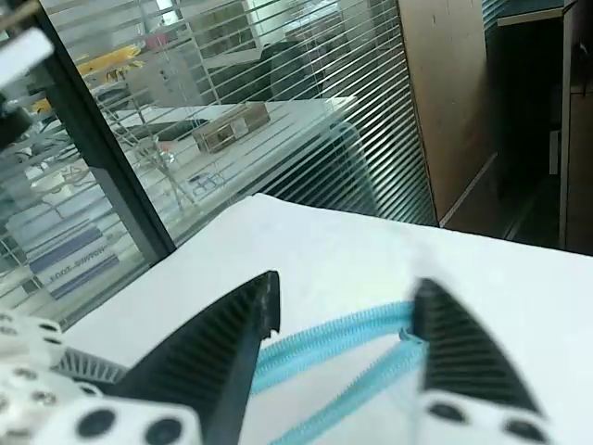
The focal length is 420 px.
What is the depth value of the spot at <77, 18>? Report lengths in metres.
0.550
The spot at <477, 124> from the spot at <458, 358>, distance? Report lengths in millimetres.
1397
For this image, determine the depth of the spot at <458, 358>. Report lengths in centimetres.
9.4
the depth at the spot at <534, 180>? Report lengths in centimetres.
176.7
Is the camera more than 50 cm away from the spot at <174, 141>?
yes
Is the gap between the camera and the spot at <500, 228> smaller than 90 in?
yes
